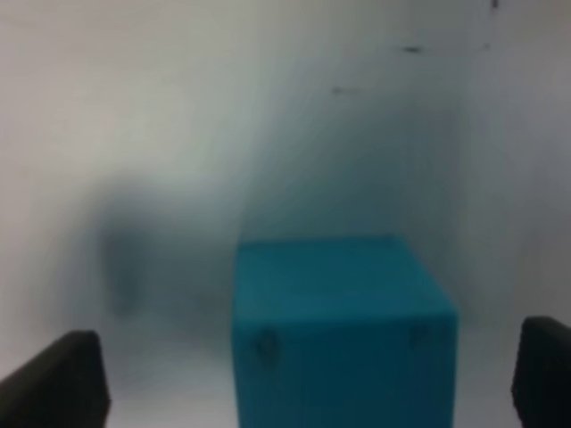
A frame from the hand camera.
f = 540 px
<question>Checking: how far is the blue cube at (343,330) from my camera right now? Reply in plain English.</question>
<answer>Depth: 4 inches.</answer>
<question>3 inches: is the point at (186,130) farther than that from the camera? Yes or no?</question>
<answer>yes</answer>
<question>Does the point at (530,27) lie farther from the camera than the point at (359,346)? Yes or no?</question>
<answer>yes</answer>
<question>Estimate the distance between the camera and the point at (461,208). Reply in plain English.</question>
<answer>Estimated at 5 inches.</answer>
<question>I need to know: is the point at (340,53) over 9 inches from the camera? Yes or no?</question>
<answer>no</answer>
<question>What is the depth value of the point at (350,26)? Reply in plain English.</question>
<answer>It's roughly 5 inches from the lens.</answer>
